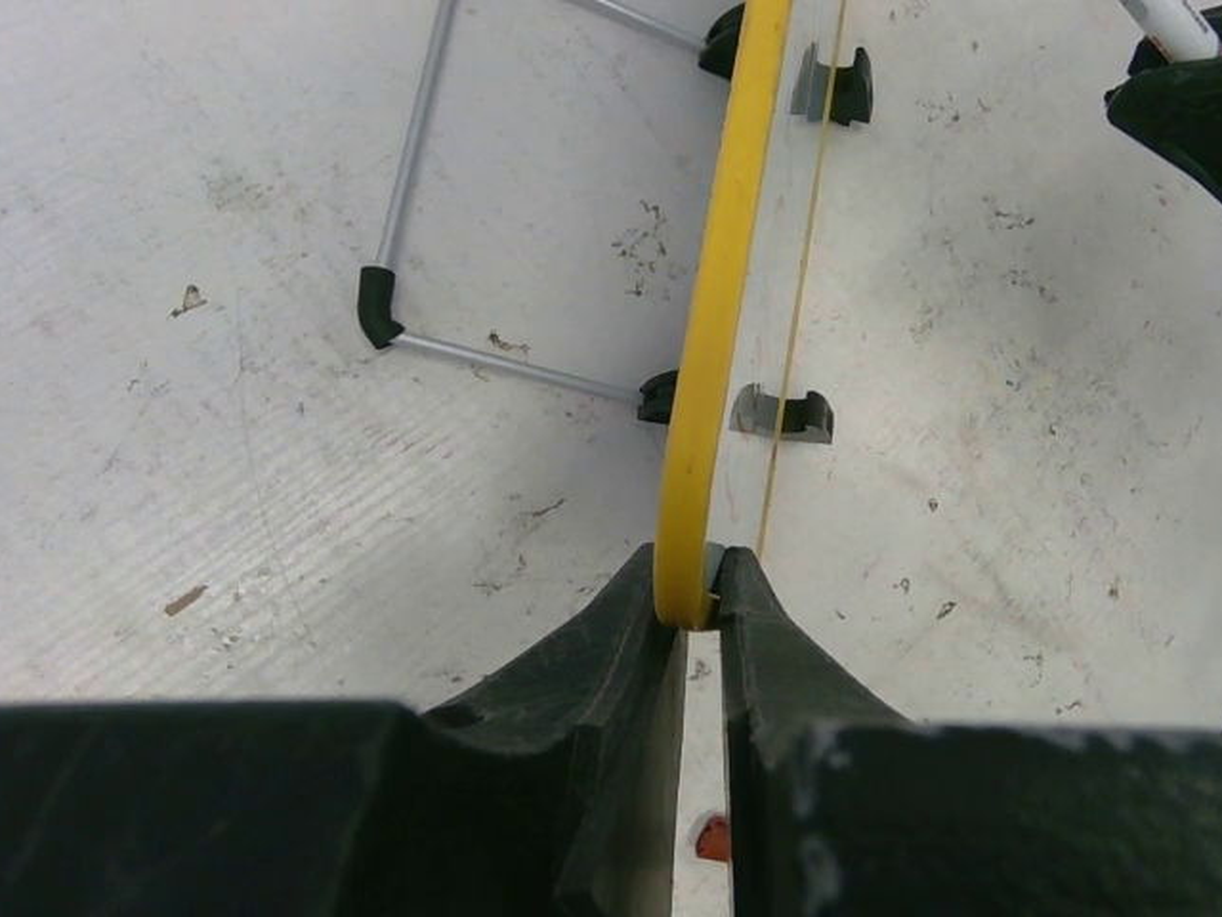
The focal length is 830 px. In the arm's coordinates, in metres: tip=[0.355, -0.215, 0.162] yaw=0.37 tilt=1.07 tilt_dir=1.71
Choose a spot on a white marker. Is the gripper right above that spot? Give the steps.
White marker: at (1184, 46)
Where the gripper would land: (547, 572)
Offset right in the picture ≈ 0.112 m
Offset up in the picture ≈ 0.122 m
Picture right, in the arm's axes = (cos(yaw), sin(yaw)) = (cos(0.37), sin(0.37)) = (0.932, 0.362)
Picture up, in the arm's axes = (-sin(yaw), cos(yaw)) = (-0.362, 0.932)
Move = offset right × picture right + offset up × picture up = 0.112 × (0.932, 0.362) + 0.122 × (-0.362, 0.932) = (0.060, 0.154) m
Goal = tip + move = (0.355, -0.215) + (0.060, 0.154) = (0.415, -0.061) m
Length of the move = √(0.060² + 0.154²) = 0.165 m
Lined up (within 0.02 m)? 0.165 ≥ 0.02, so no
